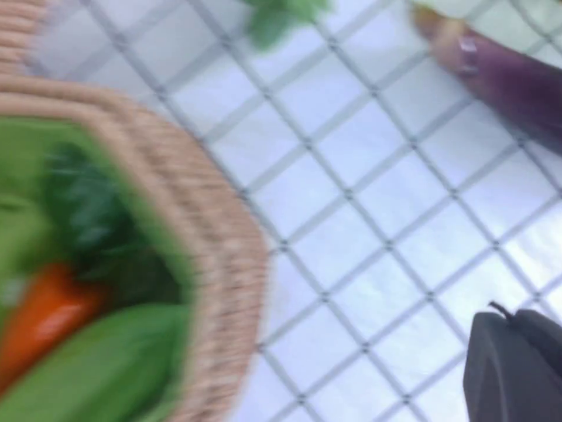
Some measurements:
Question: distance from pixel (365, 134) to pixel (270, 232) in inches?
Answer: 3.1 inches.

Question: Which is nearer to us in this shot, pixel (184, 249) or pixel (365, 134)?
Answer: Pixel (184, 249).

Question: Let me know the depth of pixel (434, 312). (in inches)
Answer: 11.8 inches.

Question: Pixel (366, 278) — depth in inches?
Answer: 11.9 inches.

Question: What is the depth value of pixel (106, 82) in inches?
Answer: 12.3 inches.

Question: Tell me the distance from the viewpoint to pixel (351, 237). (in inches)
Answer: 11.9 inches.

Question: dist pixel (434, 312) to pixel (366, 278) in inches?
Answer: 1.7 inches.

Question: If I'm looking through this camera, how far away is pixel (270, 232) in inches?
Answer: 12.1 inches.

